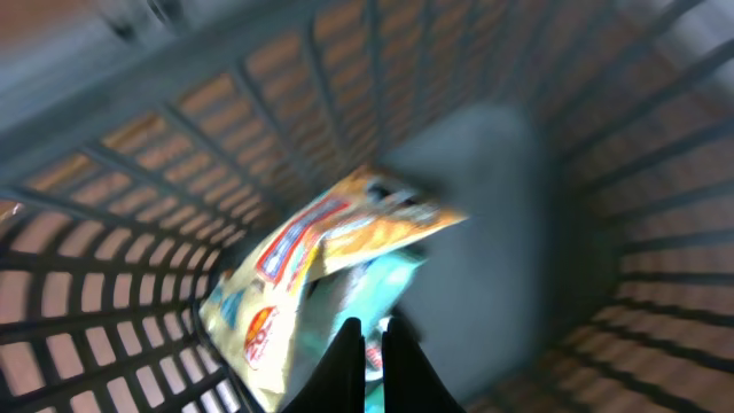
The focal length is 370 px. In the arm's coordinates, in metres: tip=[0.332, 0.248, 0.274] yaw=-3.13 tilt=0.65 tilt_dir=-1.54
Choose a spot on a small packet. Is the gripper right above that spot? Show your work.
Small packet: at (373, 216)
Going straight down, the gripper lands at: (370, 298)
Error right in the picture ≈ 0.002 m
Error up in the picture ≈ 0.061 m
Picture right, in the arm's axes = (cos(yaw), sin(yaw)) = (cos(-3.13), sin(-3.13)) = (-1.000, -0.012)
Picture up, in the arm's axes = (-sin(yaw), cos(yaw)) = (0.012, -1.000)
Move = error right × picture right + error up × picture up = 0.002 × (-1.000, -0.012) + 0.061 × (0.012, -1.000) = (-0.001, -0.061) m
Goal = tip + move = (0.332, 0.248) + (-0.001, -0.061) = (0.331, 0.187) m
Length of the move = √((-0.001)² + (-0.061)²) = 0.061 m
Lined up (within 0.02 m)? 0.061 ≥ 0.02, so no
